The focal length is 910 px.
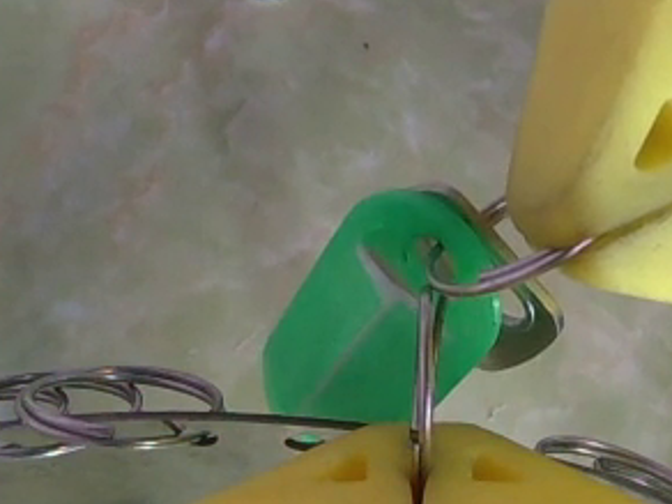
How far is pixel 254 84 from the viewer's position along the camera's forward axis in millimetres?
362

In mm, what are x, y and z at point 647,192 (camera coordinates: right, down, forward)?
(26, -5, 74)

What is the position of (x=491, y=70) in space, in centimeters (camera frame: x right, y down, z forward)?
(7.2, -8.4, 40.9)

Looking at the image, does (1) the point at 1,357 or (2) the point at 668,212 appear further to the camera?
(1) the point at 1,357

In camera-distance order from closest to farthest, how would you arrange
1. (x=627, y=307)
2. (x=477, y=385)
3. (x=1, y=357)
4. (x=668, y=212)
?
(x=668, y=212) < (x=1, y=357) < (x=477, y=385) < (x=627, y=307)

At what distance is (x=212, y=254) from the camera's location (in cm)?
31.8

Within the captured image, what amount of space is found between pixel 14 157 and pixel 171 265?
6.5 cm

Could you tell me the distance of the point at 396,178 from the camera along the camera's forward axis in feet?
1.178

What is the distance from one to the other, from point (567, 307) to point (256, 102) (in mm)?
146

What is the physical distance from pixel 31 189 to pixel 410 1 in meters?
0.199

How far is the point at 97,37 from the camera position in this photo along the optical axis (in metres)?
0.350

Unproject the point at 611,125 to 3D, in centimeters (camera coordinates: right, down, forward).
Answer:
(2.2, -1.0, 7.2)

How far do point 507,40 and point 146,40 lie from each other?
0.565 feet

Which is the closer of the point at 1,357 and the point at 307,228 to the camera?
the point at 1,357

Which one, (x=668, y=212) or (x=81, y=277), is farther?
(x=81, y=277)

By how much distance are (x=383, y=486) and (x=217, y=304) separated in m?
0.233

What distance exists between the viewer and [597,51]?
7.6cm

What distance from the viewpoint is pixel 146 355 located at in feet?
0.963

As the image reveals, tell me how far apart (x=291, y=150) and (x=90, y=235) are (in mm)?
84

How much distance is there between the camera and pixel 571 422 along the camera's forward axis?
32.7cm

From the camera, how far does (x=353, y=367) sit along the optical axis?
4.70 inches

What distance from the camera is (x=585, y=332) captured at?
0.349 meters

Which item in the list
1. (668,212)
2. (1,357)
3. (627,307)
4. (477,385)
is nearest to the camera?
(668,212)
